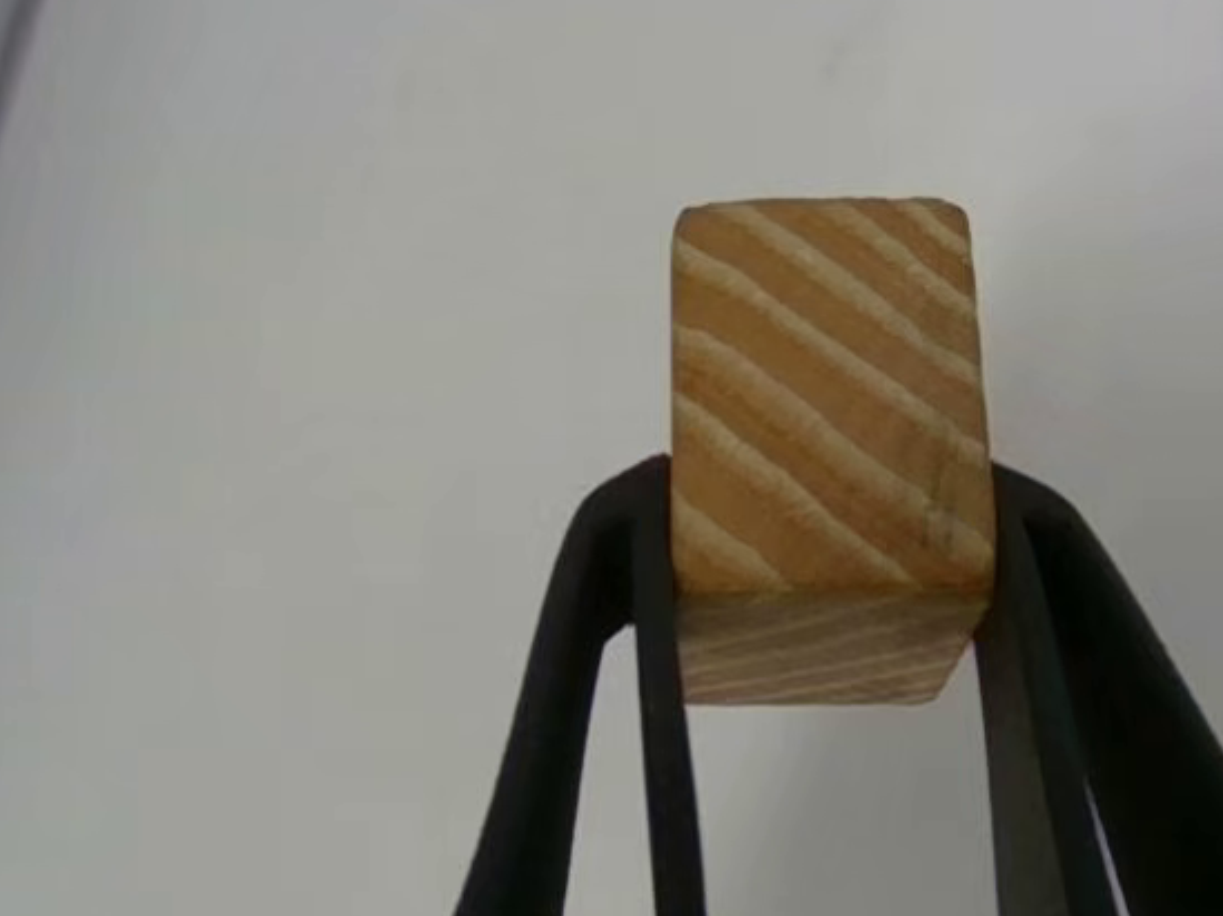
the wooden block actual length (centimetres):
4.5
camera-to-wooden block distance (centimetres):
11.3
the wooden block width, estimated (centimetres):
2.5
